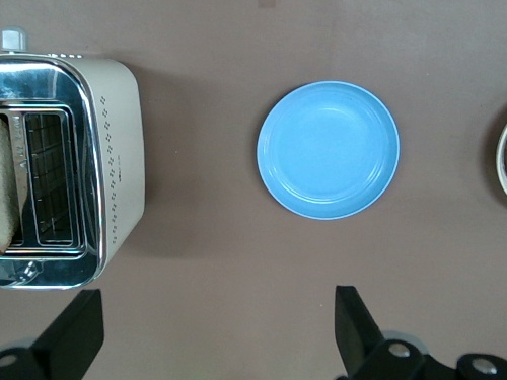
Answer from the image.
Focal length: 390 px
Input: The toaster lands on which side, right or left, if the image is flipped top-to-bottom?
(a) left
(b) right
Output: (a) left
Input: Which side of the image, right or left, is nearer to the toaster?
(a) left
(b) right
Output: (a) left
